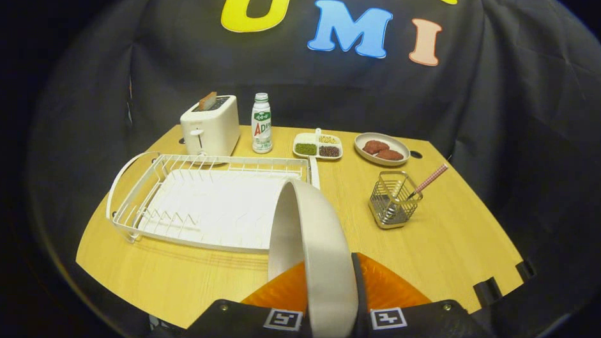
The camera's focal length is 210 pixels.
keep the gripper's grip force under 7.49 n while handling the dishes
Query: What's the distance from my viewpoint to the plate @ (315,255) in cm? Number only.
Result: 9.3
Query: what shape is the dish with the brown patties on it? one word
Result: round
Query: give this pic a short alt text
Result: gripper holding a white dish over a kitchen-style table
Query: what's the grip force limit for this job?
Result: under 7.49 n
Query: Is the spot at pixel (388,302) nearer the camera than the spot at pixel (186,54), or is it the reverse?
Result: spot at pixel (388,302)
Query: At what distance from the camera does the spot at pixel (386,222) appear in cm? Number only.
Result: 37.3
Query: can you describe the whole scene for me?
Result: a gripper with orange fingers is holding a white dish above a light wooden table. on the table there's a white wire rack, a white toaster with bread in it, a white and green bottle, a sectioned dish of small foods, a dish of brown patties and a small wire basket. black cloth hangs behind it all, with big colourful letters on it.
